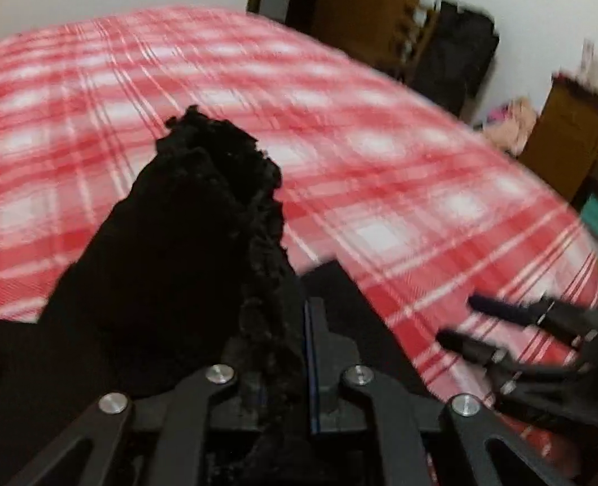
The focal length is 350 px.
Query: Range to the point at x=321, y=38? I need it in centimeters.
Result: 274.7 cm
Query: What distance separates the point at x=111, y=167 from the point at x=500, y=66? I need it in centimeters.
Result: 235.0 cm
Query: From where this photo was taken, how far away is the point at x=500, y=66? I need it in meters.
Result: 1.794 m
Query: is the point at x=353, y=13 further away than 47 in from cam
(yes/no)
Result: yes
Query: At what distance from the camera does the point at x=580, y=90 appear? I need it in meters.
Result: 1.059 m
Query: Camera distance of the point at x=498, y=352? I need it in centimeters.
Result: 18.2 cm
